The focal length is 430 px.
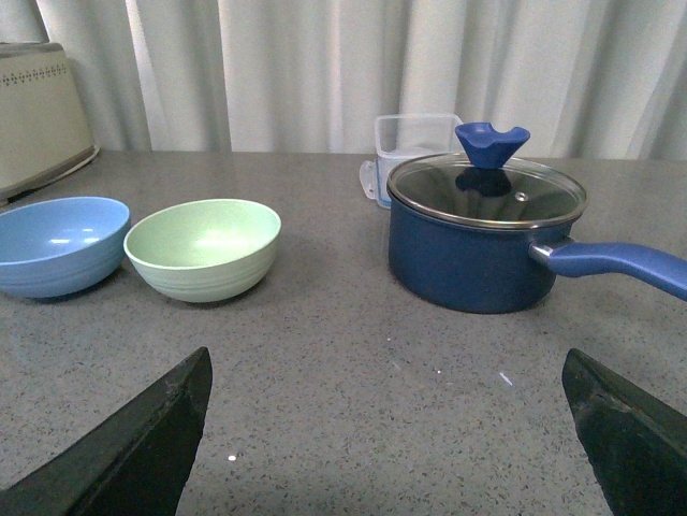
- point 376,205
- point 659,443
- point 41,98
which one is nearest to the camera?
point 659,443

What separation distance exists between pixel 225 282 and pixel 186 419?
261 mm

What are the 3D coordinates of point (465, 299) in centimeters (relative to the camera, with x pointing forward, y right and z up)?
(35.2, 10.0, -3.0)

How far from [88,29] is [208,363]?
0.799 meters

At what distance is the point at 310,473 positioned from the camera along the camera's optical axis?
23.6 centimetres

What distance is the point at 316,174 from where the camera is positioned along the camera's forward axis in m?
0.660

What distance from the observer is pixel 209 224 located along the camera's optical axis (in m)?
0.428

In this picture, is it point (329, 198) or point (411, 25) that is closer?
point (329, 198)

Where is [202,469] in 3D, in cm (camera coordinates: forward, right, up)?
(23.9, -8.0, -11.6)

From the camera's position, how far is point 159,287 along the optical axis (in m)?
0.340

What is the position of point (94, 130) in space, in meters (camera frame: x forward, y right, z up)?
(0.757, -0.445, 0.237)

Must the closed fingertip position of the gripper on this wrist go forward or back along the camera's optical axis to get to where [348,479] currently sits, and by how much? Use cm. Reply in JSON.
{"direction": "forward", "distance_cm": 13.3}

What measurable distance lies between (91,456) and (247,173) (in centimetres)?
63.7

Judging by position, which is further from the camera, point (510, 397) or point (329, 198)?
point (329, 198)

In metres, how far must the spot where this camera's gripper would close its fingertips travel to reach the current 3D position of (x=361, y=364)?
0.214

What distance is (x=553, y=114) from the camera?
70.7cm

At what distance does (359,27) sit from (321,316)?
0.507m

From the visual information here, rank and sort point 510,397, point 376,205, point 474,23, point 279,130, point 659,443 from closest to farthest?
point 659,443, point 510,397, point 376,205, point 474,23, point 279,130

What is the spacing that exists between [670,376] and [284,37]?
0.678 meters

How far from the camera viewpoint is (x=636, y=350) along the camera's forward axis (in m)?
0.320

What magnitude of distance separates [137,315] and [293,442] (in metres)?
0.188

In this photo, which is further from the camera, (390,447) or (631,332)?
(631,332)

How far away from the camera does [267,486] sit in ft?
0.755

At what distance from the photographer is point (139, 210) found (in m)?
0.551

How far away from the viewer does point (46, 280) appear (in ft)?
1.124

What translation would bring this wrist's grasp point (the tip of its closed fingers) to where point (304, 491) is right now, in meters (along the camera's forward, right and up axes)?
(0.127, -0.029, -0.100)

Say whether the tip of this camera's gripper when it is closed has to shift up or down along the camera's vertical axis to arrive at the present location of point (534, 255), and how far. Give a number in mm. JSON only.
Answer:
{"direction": "up", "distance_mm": 28}
